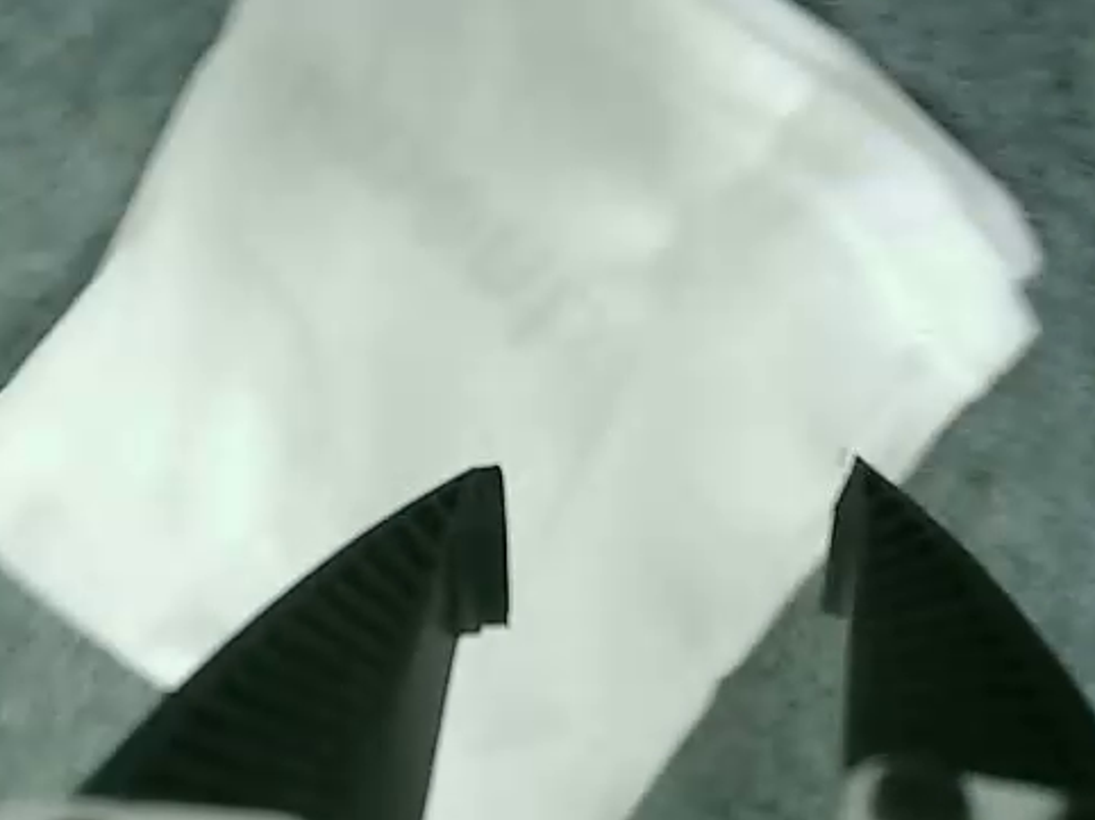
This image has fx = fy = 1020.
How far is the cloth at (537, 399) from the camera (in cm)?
21.0
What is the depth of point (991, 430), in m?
0.208
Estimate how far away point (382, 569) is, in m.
0.109
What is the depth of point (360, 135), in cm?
20.4
